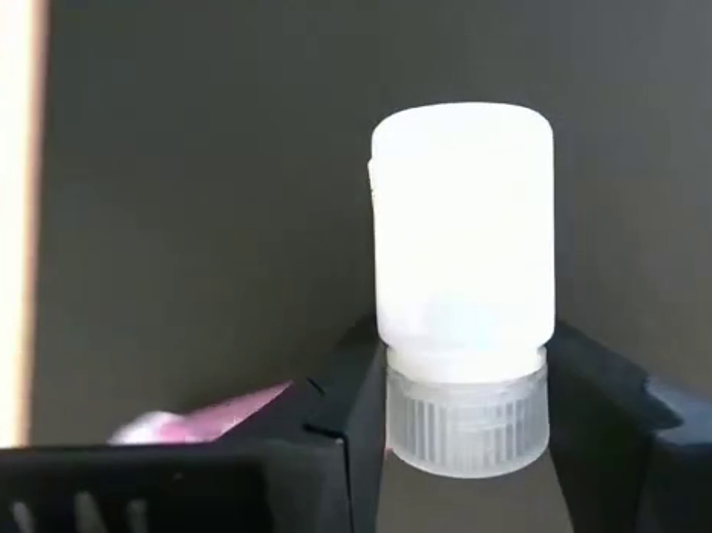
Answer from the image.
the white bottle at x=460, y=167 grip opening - 3.3 centimetres
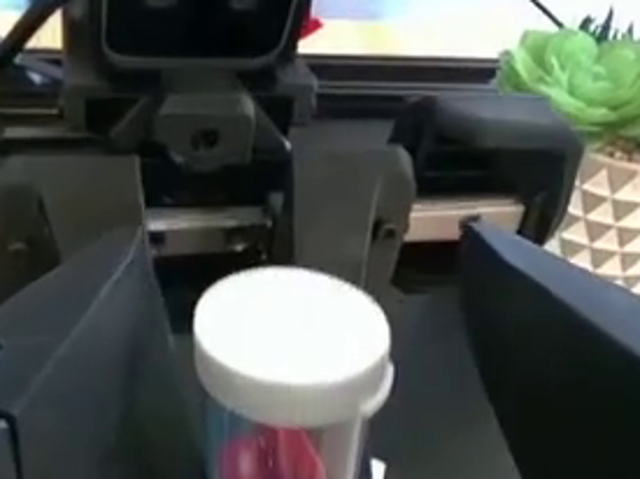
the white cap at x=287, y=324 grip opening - 2.5 centimetres
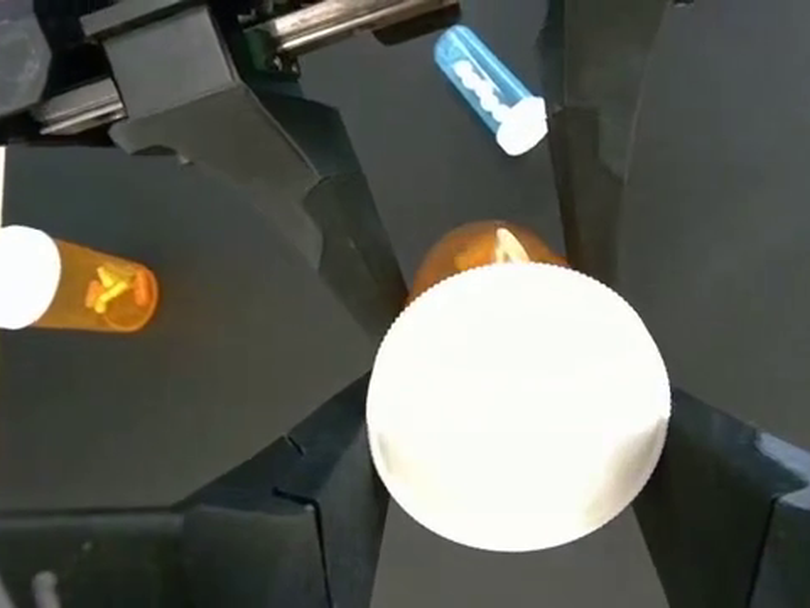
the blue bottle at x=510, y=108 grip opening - 2.2 centimetres
